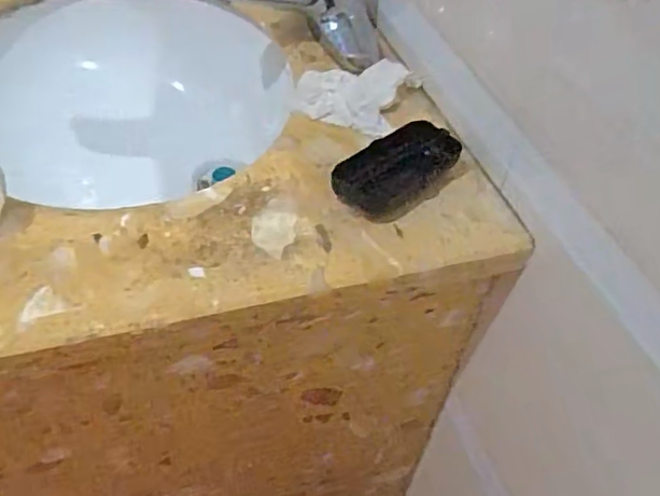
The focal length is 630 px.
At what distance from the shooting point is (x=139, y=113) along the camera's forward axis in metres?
0.763

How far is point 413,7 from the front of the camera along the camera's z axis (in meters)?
0.639

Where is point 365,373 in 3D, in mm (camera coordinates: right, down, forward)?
(33, 116, 584)

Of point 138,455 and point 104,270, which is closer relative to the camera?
point 104,270

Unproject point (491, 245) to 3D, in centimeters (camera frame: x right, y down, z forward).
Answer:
(11.8, -0.2, 46.2)

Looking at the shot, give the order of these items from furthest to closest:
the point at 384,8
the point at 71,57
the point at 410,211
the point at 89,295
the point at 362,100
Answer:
the point at 71,57, the point at 384,8, the point at 362,100, the point at 410,211, the point at 89,295

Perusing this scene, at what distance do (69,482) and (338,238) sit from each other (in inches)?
13.19

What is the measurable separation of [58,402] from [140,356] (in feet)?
0.265

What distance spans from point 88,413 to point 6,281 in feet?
0.434

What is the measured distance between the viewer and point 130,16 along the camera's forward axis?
0.759 metres

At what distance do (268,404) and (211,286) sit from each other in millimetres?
196

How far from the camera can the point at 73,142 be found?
0.745m

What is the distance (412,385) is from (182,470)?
0.241 m

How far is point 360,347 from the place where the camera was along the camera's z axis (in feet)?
1.791

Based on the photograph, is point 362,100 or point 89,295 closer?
point 89,295

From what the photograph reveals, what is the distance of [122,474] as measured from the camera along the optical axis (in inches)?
22.89

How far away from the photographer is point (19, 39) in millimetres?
735

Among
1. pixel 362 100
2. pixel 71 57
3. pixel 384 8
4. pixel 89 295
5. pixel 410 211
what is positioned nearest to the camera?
pixel 89 295

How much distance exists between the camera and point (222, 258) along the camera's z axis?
0.437 m

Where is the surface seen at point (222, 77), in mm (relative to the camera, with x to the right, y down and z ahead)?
(-131, -208, 763)

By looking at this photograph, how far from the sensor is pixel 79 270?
421 millimetres

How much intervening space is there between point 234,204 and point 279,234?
47 millimetres

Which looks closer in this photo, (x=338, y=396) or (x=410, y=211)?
(x=410, y=211)
